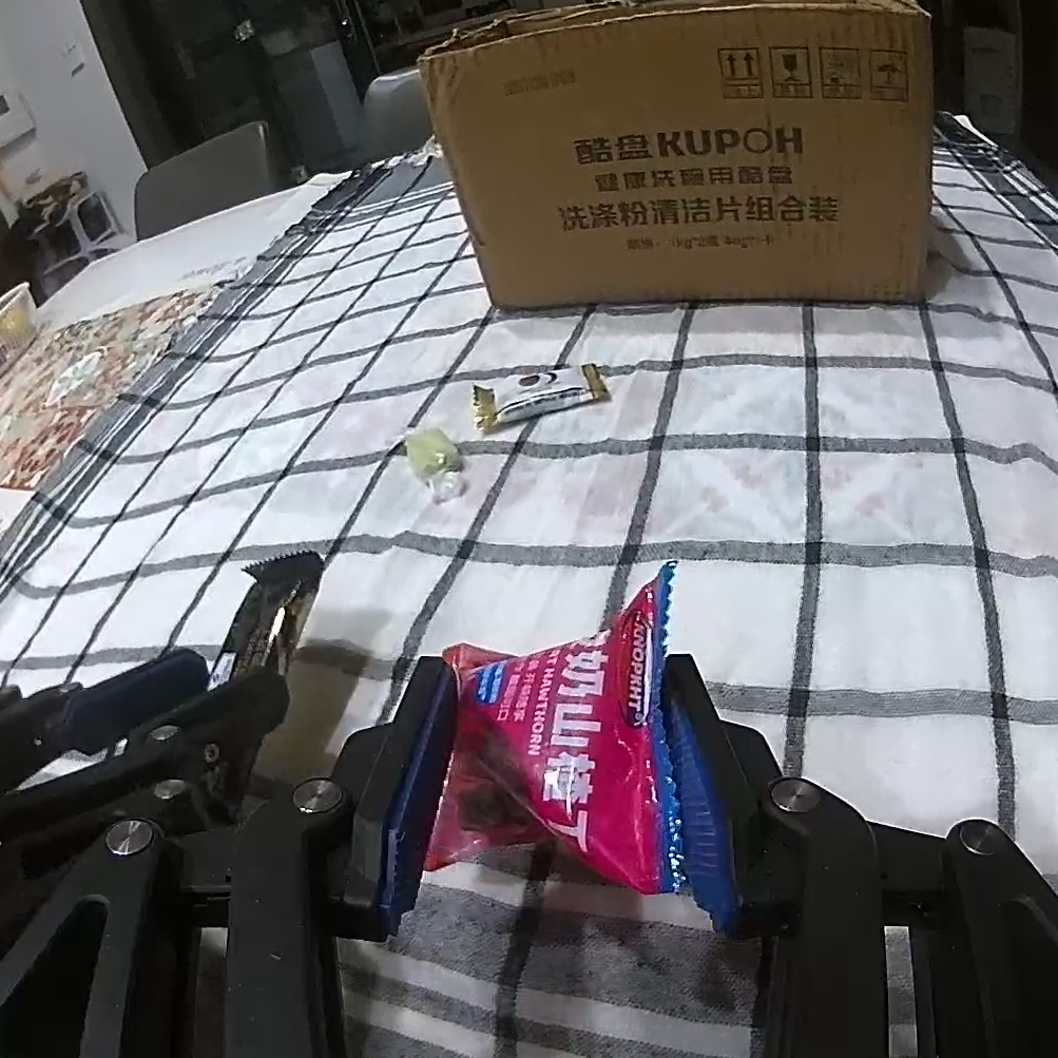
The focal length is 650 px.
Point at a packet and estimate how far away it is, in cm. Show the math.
Location: (535, 393)
Edges: (473, 410), (604, 379)
Size in pixels = √((604 - 473)² + (410 - 379)²) = 135 px
Real size ≈ 5.9 cm
Depth = focal length · real size / size in pixels = 650 · 5.9 / 135 = 28.4 cm
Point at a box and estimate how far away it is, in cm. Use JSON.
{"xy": [723, 146], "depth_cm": 25.0}
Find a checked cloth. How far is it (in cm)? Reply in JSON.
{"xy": [975, 540], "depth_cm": 18.7}
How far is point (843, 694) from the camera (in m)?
0.166
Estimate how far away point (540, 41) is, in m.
0.230
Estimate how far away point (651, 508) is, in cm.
23.1
